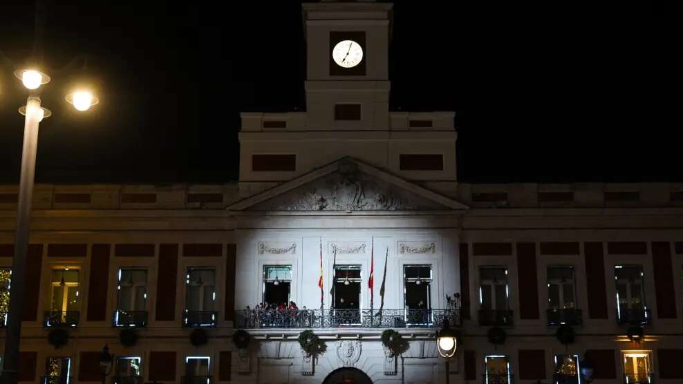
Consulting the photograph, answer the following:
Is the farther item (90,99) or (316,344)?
(316,344)

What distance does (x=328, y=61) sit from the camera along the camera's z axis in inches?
1790

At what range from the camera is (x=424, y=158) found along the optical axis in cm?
4412

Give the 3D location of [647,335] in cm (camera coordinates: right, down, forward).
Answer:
(1417, 664, 4106)

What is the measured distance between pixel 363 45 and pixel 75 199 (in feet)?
53.2

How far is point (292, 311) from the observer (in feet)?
134

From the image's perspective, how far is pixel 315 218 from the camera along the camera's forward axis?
4265cm

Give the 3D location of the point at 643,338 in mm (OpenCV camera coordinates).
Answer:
(13964, 6778, 40935)

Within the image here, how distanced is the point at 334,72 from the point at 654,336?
19964 mm

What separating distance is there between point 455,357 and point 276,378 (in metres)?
8.17

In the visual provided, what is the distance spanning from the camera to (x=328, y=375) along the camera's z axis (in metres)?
40.5

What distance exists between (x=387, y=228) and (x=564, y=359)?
33.5 ft

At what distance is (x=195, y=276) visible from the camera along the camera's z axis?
43.1 meters

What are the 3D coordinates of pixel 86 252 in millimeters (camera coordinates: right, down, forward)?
(-12266, 2919, 43482)

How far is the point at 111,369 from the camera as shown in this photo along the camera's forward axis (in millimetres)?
40939

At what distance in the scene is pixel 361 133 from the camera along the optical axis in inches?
1743

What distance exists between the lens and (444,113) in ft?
146

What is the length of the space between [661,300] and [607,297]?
2508mm

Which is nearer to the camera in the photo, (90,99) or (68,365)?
(90,99)

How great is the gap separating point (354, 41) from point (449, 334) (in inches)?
901
